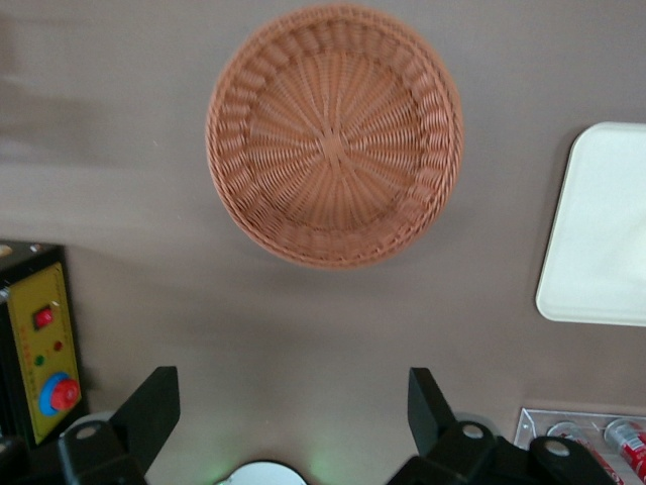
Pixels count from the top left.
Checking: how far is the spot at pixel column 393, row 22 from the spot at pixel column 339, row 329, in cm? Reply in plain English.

approx 39.8 cm

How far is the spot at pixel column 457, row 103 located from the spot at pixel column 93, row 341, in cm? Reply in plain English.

They're about 61.4 cm apart.

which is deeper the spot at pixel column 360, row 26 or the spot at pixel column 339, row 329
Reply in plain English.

The spot at pixel column 339, row 329 lies farther out.

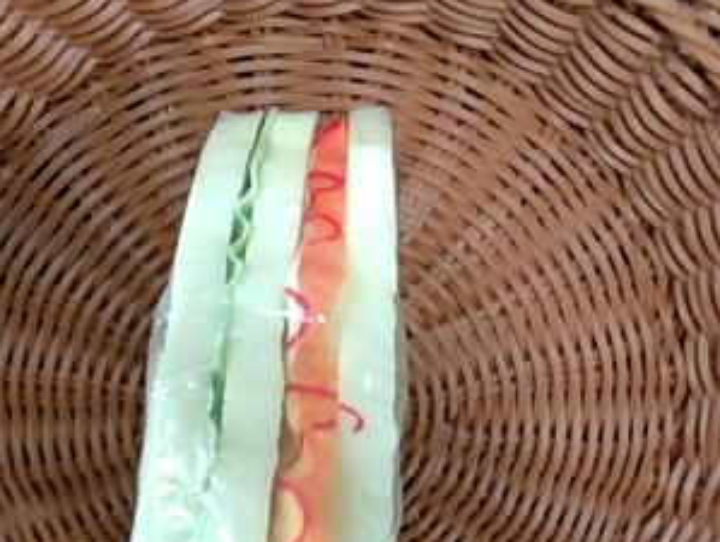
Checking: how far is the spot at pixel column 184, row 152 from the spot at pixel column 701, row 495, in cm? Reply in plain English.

approx 17.6 cm

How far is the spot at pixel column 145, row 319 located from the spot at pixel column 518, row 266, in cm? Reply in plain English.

They're about 10.6 cm apart.

